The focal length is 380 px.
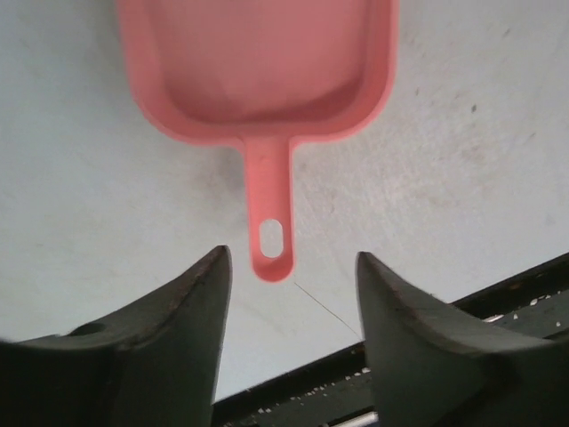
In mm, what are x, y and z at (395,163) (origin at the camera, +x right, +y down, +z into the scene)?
(72, -33, 246)

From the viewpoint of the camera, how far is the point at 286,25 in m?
0.214

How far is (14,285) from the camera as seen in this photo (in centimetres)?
26.9

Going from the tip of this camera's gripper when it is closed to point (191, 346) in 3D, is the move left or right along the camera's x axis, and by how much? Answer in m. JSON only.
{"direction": "left", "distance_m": 0.028}

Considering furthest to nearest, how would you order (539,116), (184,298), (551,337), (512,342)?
(551,337) → (539,116) → (184,298) → (512,342)

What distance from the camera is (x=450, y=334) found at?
70mm

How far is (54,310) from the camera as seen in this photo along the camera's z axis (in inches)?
10.94

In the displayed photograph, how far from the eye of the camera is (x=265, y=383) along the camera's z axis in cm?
31.4

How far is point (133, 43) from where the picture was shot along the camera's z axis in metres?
0.215

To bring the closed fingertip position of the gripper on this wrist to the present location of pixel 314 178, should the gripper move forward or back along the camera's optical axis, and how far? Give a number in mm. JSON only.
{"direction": "forward", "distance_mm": 99}

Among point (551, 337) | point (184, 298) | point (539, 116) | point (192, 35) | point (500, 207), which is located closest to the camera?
point (184, 298)

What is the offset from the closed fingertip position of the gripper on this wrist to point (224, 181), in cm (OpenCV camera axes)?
(-4.1, -3.9, 9.7)

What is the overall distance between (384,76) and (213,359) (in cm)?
17.5

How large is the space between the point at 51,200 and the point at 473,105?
0.274 metres

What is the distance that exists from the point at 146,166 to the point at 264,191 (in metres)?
0.081

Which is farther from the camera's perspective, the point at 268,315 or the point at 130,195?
the point at 268,315

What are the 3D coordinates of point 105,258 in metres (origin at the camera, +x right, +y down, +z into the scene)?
(-0.122, 0.031, 0.264)

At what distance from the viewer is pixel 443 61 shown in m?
0.224

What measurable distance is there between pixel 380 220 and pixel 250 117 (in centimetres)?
11.0

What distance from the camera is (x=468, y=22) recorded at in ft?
0.709

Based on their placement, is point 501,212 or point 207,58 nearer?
point 207,58

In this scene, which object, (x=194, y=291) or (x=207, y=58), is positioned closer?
(x=194, y=291)

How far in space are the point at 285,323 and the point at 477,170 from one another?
0.571 ft

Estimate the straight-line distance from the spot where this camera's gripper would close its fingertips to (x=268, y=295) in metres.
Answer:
0.138

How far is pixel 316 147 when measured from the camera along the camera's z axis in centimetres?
24.0

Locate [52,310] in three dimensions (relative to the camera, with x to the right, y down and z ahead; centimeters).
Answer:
(-16.7, 7.0, 27.8)

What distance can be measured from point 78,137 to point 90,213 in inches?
1.94
